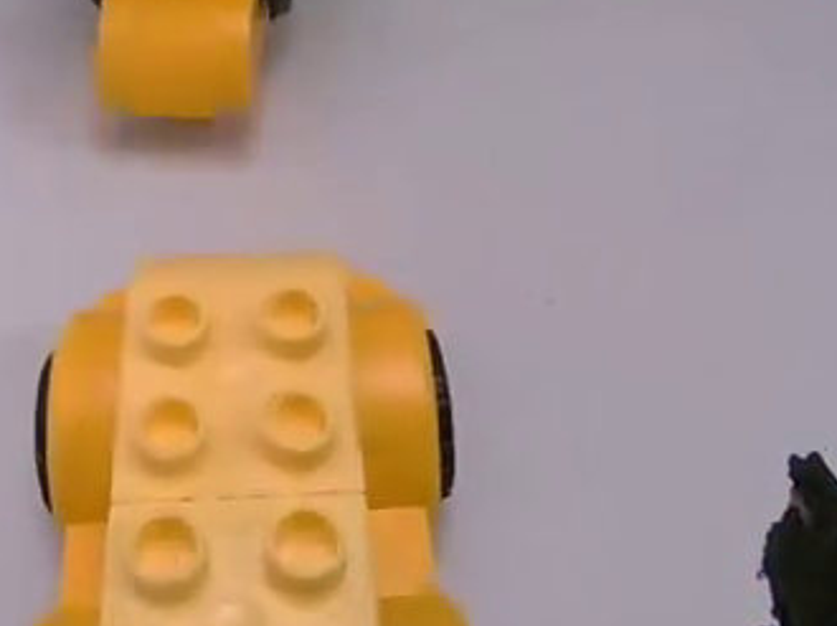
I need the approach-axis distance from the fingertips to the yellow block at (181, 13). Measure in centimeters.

Something like 12.8 cm.

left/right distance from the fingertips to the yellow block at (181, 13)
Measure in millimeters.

My estimate is 20 mm to the left.

